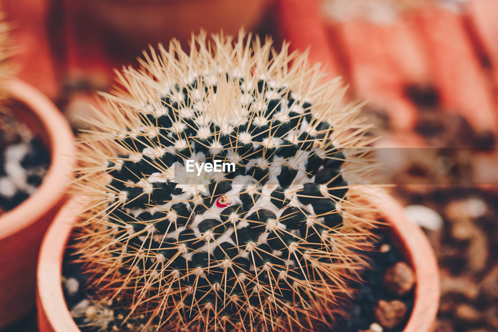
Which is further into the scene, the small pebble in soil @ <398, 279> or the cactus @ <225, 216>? small pebble in soil
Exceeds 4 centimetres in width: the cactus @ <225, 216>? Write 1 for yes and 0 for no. 1
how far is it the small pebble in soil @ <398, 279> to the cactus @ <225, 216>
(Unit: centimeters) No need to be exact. 6
